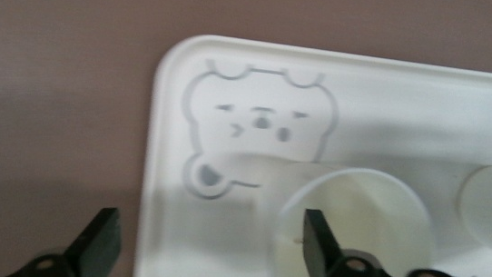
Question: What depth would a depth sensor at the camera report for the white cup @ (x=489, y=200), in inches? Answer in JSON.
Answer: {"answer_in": 9.4}

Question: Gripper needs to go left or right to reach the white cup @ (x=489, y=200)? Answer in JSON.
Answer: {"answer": "right"}

